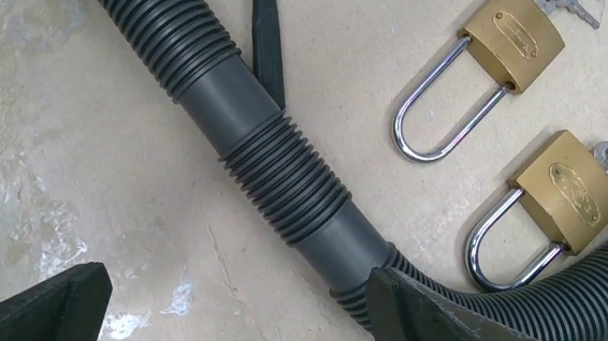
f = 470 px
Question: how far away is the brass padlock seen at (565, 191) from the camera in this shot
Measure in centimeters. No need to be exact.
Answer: The camera is 29 cm from the brass padlock seen at (565, 191).

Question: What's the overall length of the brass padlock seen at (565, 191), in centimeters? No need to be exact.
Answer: Roughly 11 cm at its longest.

